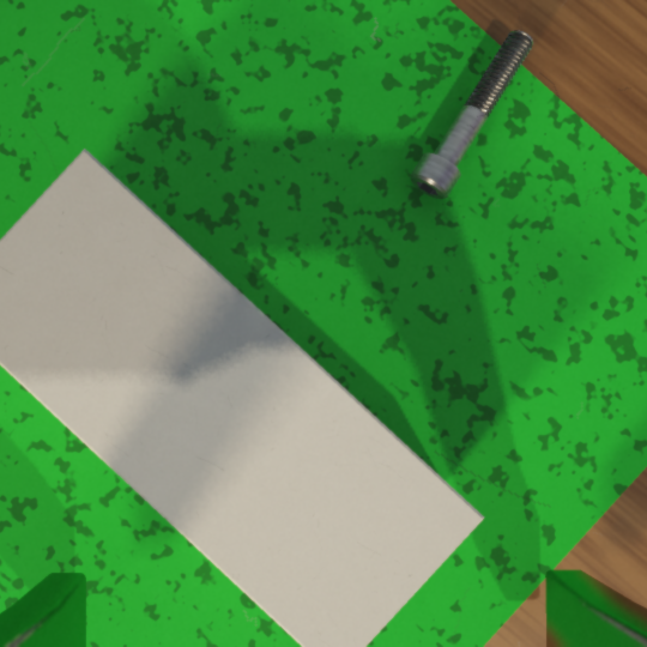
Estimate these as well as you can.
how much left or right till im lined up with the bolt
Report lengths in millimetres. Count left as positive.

-33

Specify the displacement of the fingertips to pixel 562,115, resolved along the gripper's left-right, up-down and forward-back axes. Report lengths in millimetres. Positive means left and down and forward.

(-56, -107, +11)

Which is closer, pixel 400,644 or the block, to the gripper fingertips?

pixel 400,644

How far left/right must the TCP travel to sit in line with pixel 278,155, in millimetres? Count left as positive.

+7

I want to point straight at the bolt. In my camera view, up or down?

up

